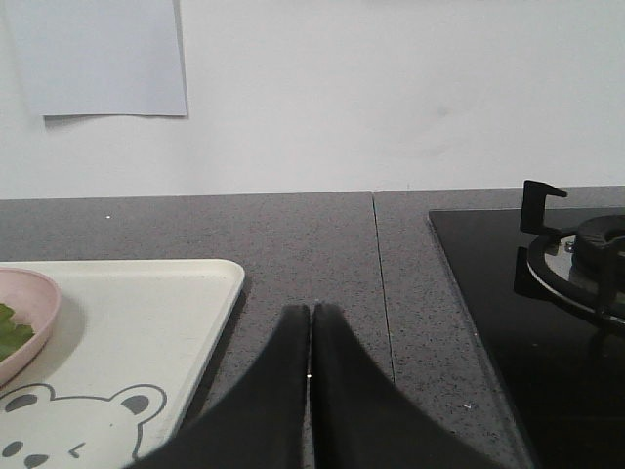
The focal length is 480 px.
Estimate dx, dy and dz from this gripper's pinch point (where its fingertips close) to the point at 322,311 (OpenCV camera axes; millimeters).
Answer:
(2, -8, -5)

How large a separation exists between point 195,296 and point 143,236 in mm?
181

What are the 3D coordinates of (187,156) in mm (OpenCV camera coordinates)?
(-173, -86, 667)

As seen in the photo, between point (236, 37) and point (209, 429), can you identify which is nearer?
point (209, 429)

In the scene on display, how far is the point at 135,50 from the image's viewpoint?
0.613 metres

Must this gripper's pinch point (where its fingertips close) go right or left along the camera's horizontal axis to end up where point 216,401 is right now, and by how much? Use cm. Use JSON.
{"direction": "left", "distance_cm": 5.6}

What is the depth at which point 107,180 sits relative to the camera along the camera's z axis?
69.1 centimetres

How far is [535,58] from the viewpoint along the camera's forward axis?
0.583 metres

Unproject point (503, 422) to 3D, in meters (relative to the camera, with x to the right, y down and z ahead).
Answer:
(0.100, 0.107, 0.255)

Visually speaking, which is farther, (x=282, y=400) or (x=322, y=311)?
(x=322, y=311)

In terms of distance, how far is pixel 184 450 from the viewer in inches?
2.38

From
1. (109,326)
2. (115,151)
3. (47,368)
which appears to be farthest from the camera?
(115,151)

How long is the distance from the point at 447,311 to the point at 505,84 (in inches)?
14.11

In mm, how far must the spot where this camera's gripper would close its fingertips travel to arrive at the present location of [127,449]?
182

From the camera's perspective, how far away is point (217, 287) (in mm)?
407

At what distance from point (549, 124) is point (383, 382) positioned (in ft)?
2.012

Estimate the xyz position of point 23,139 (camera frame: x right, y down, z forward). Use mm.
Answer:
(-402, -111, 679)

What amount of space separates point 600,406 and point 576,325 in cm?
7.9

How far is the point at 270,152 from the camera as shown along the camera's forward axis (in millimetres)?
653

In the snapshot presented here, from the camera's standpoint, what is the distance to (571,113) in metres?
0.600

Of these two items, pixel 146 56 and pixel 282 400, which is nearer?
pixel 282 400

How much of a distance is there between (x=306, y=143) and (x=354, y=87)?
0.095 meters

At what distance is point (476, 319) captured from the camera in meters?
0.339

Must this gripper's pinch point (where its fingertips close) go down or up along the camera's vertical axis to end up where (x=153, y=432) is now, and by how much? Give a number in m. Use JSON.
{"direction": "down", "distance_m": 0.083}

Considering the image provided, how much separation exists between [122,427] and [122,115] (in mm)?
488

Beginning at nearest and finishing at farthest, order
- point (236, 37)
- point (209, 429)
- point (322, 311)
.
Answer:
point (209, 429) < point (322, 311) < point (236, 37)

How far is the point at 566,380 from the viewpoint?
10.84 inches
